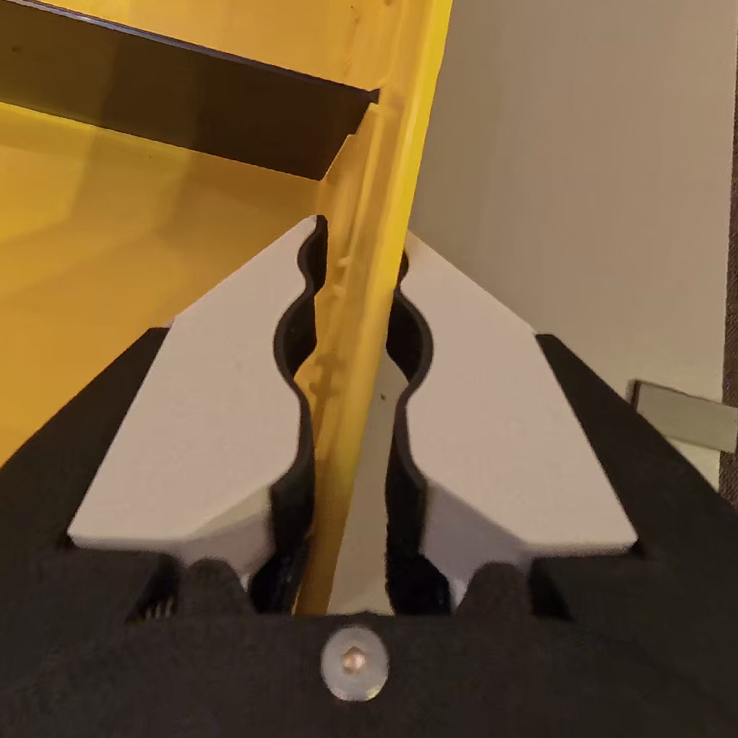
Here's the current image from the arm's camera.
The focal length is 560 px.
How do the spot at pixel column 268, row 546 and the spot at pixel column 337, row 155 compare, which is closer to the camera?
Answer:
It's the spot at pixel column 268, row 546.
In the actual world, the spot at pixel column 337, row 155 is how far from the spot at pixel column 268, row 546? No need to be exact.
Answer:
Roughly 13 centimeters in a straight line.
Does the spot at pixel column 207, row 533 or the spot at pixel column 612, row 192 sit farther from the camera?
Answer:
The spot at pixel column 612, row 192, it's more distant.
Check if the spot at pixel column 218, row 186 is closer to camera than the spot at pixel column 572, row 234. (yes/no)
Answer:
Yes.
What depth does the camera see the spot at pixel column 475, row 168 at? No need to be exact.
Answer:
Depth: 21 centimeters.
